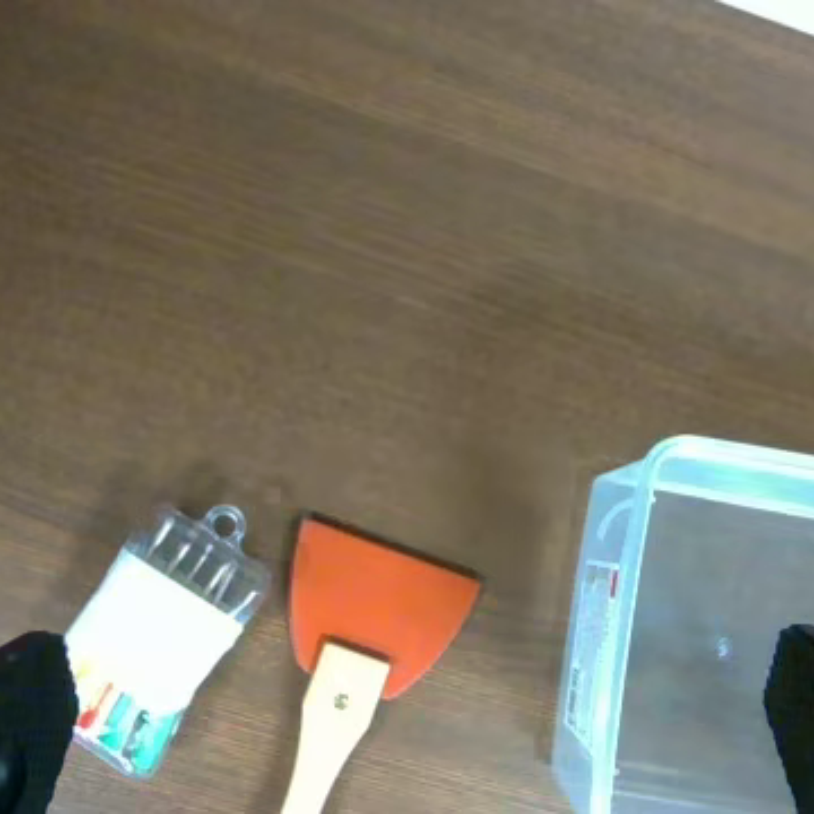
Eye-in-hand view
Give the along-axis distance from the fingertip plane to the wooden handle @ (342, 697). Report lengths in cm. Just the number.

18.6

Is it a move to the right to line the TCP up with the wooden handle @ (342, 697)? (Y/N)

N

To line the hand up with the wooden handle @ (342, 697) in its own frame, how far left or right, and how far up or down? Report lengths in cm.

left 4.1 / down 21.0

